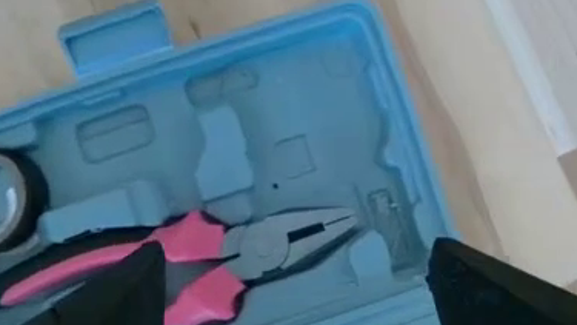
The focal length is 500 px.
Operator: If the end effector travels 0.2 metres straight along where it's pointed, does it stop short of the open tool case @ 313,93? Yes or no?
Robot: No.
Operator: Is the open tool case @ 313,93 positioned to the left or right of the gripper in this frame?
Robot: To reach the open tool case @ 313,93, the hand has to go right.
